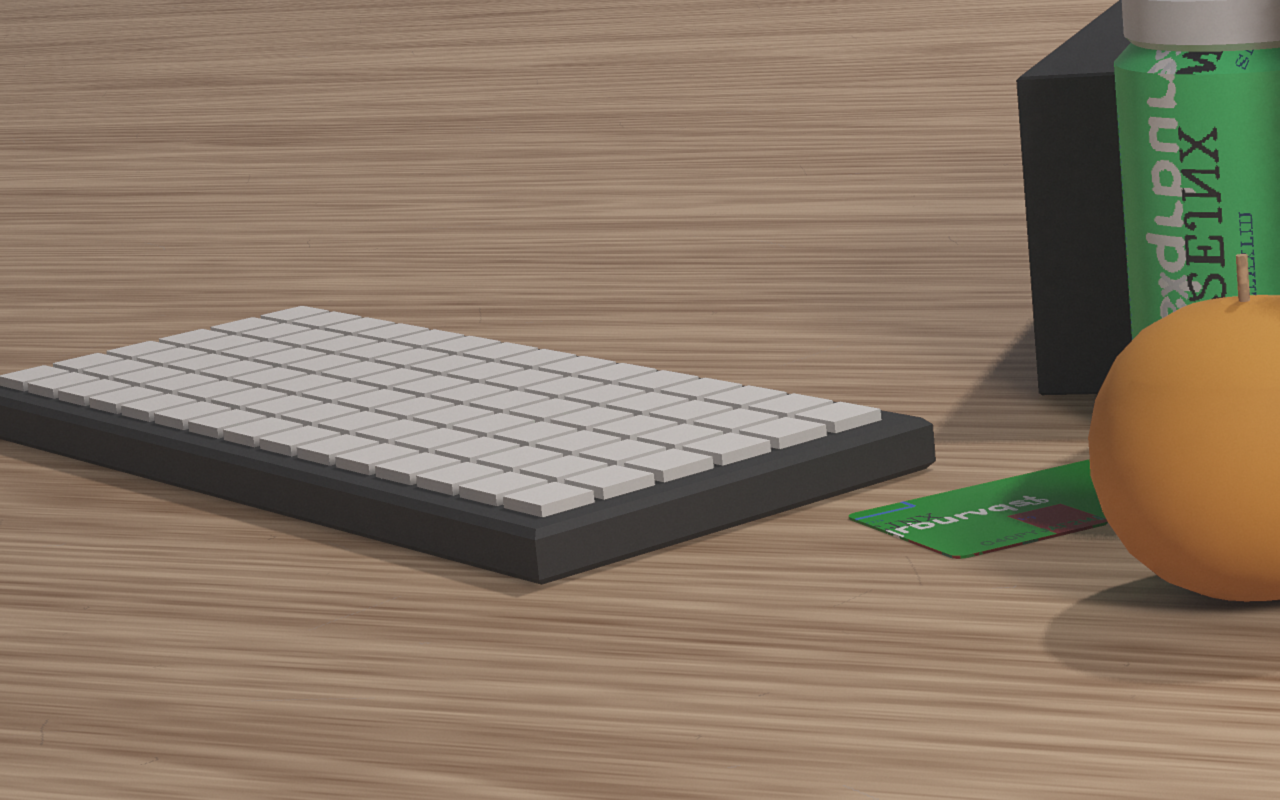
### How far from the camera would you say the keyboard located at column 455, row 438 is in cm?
91.5

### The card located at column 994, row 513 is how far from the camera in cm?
85.1

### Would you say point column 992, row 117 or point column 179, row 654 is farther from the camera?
point column 992, row 117

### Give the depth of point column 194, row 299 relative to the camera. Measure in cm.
124.6

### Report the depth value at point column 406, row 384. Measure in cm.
98.7

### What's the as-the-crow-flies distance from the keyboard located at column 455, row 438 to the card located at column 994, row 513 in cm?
15.2

